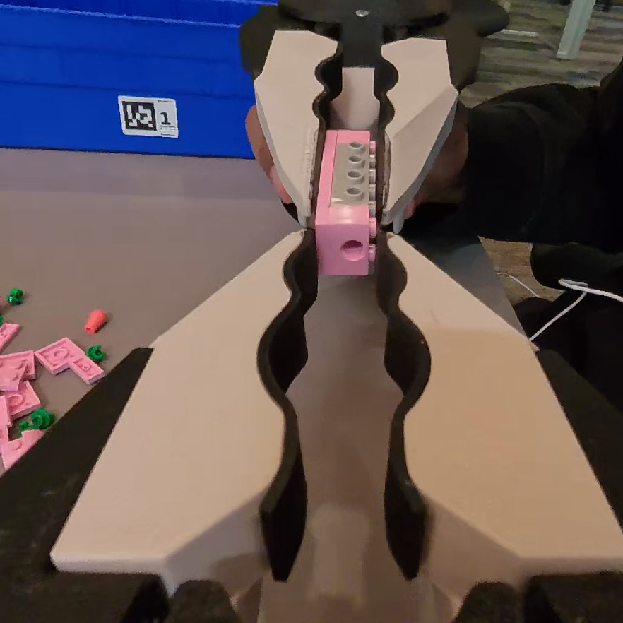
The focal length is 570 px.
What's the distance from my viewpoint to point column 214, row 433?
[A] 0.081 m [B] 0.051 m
[A] 0.081 m
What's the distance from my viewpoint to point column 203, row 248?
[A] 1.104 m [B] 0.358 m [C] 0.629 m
[B] 0.358 m
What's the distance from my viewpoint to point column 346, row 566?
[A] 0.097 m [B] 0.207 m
[B] 0.207 m
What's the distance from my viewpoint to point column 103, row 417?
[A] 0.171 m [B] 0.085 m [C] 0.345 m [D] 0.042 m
[B] 0.085 m
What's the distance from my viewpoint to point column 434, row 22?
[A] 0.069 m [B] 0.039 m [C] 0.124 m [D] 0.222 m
[D] 0.222 m
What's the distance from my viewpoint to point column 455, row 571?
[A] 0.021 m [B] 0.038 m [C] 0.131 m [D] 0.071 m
[D] 0.071 m
